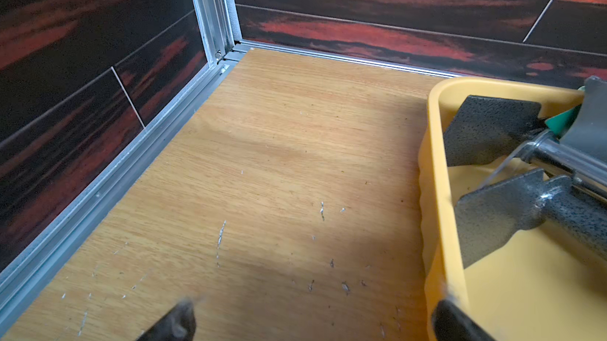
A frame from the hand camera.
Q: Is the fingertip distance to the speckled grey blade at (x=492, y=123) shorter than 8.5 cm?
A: No
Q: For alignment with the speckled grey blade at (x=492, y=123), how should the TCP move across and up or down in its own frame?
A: Right 15.5 cm / up 2.9 cm
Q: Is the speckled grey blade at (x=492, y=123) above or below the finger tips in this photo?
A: Above
